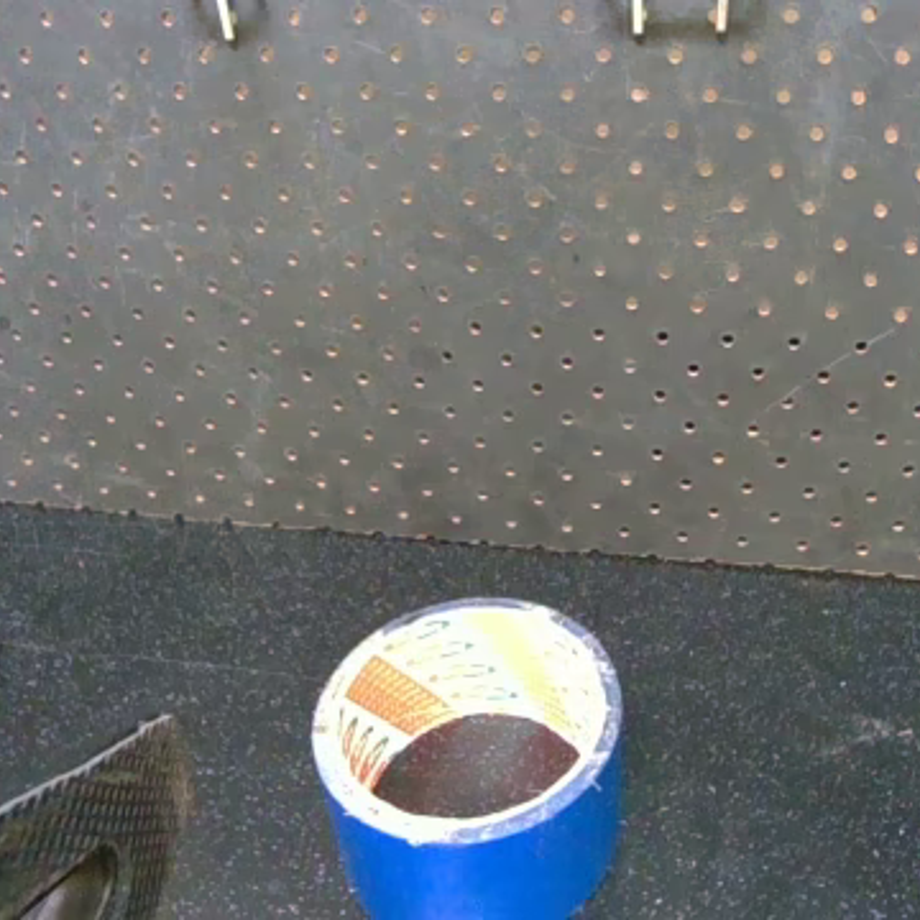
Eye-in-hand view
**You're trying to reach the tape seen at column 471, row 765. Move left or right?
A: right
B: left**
B

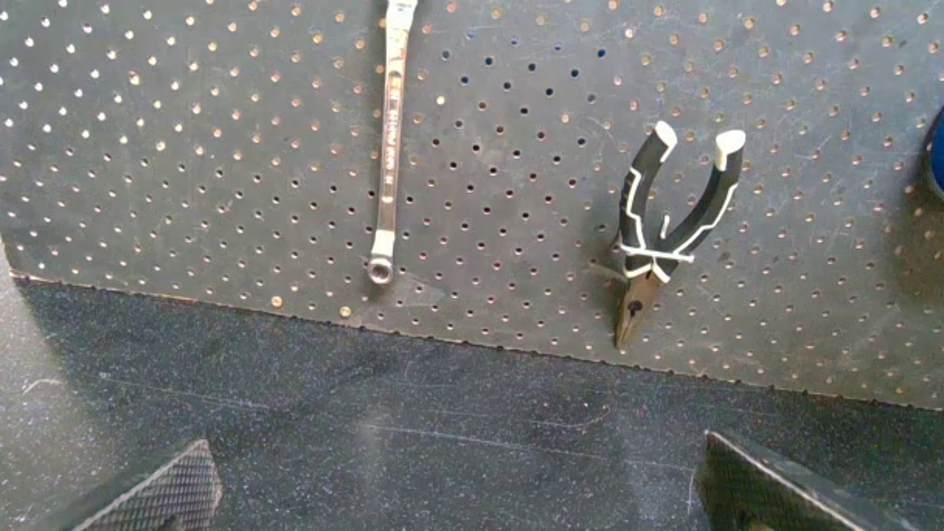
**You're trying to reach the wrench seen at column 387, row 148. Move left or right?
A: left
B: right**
A

